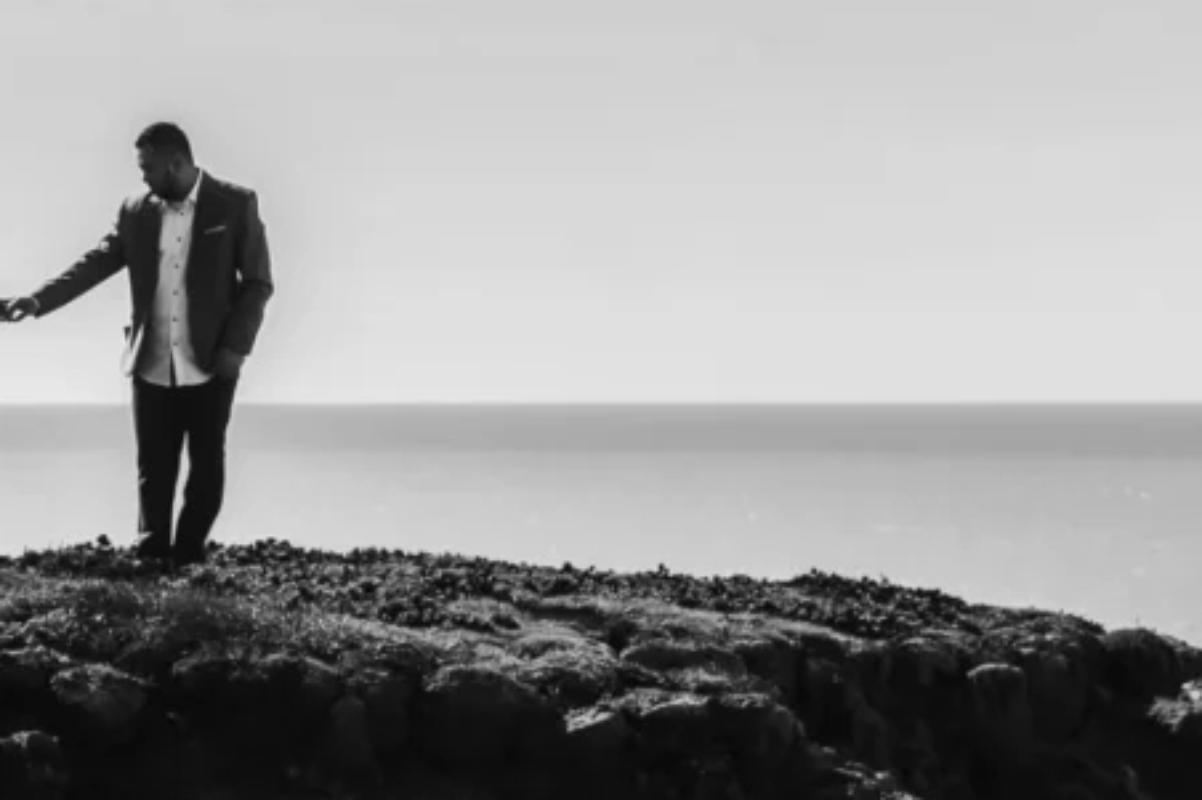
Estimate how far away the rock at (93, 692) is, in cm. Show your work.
Edges: (59, 671), (135, 718)
True span ≈ 37.6 cm
Apparent span = √((135 - 59)² + (718 - 671)²) = 89 px
Focal length ≈ 3220 px
Depth = focal length × true span / apparent span = 3220 × 37.6 / 89 = 1360.4 cm
